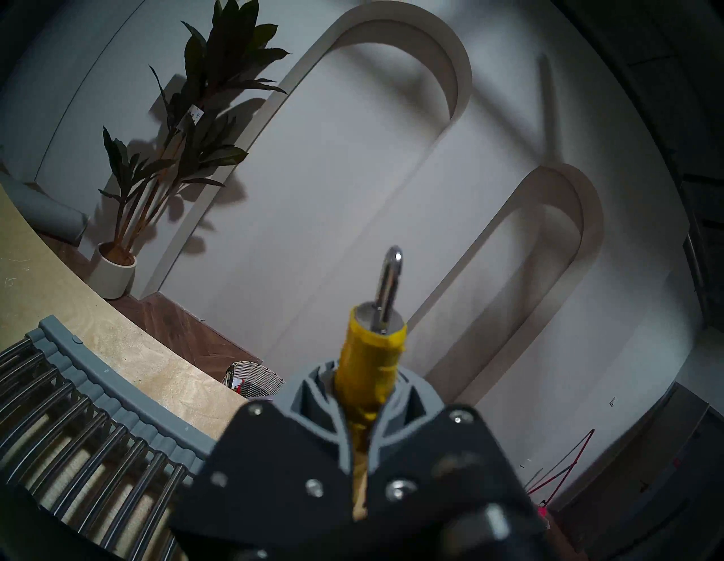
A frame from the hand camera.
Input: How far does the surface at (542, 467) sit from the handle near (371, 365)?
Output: 3.32 metres
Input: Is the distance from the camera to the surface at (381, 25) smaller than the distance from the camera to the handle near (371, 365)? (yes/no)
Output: no
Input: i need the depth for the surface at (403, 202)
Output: 1.39 metres
